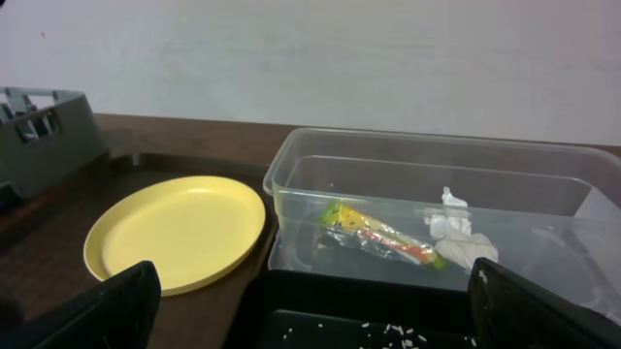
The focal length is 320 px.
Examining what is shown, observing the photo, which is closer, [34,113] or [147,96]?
[34,113]

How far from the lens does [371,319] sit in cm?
25.7

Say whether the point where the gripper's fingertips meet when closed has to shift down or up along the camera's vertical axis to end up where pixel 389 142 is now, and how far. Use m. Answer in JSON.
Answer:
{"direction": "up", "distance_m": 0.069}

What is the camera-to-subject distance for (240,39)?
565 millimetres

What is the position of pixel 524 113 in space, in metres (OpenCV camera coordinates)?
(0.374, -0.102, 0.538)

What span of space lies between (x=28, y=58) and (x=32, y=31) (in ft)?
0.217

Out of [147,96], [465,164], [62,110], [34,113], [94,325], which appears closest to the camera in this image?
[94,325]

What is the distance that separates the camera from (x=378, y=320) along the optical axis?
0.256m

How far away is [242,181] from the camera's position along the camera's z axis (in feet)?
1.468

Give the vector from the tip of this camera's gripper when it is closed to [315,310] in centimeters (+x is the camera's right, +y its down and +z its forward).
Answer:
(0.7, 8.1, 16.8)

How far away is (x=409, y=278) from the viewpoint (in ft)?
0.923

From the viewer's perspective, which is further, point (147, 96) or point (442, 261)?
point (147, 96)

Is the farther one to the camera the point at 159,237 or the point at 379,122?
the point at 379,122

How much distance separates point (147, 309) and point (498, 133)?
0.621m

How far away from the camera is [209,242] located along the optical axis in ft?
1.107

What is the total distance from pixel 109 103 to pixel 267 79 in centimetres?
37.2

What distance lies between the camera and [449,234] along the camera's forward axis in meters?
0.260

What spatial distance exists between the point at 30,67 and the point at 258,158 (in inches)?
23.05

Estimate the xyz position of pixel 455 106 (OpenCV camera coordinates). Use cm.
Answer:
(26.1, -11.8, 55.3)

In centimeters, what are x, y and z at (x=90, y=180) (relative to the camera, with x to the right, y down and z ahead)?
(-31.2, 1.1, 44.9)

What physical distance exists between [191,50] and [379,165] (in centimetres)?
44.2

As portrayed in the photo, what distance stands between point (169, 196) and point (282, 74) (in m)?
0.307

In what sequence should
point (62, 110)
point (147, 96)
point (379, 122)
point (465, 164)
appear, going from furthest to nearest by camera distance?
point (147, 96) → point (379, 122) → point (62, 110) → point (465, 164)

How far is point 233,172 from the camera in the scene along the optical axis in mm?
467

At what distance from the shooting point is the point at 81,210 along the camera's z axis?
0.394 metres

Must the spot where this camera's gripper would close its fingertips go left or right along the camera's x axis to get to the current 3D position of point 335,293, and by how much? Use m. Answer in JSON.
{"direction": "right", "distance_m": 0.023}

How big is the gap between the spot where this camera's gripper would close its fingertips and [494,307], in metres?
0.050
